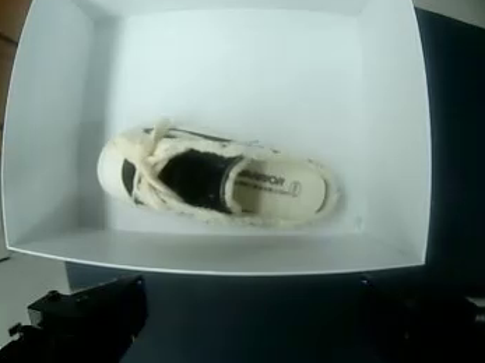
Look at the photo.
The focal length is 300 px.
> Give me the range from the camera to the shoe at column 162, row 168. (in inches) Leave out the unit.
11.0
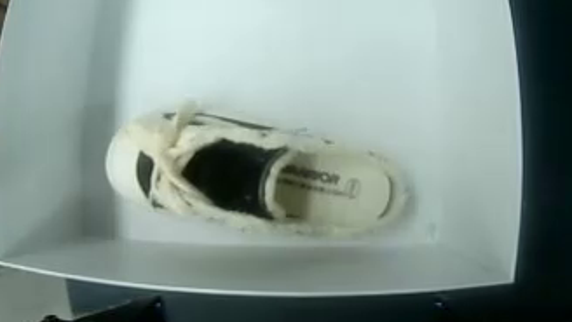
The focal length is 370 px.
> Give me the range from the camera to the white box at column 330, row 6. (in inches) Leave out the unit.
13.5
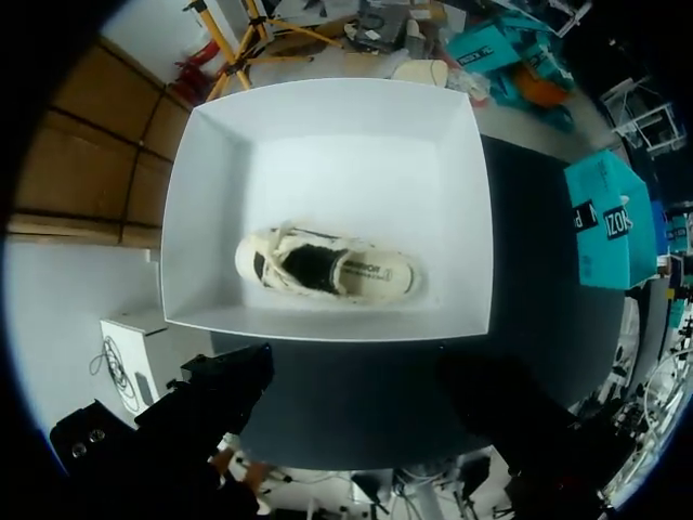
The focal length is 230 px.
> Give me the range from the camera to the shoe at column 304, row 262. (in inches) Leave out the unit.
10.8
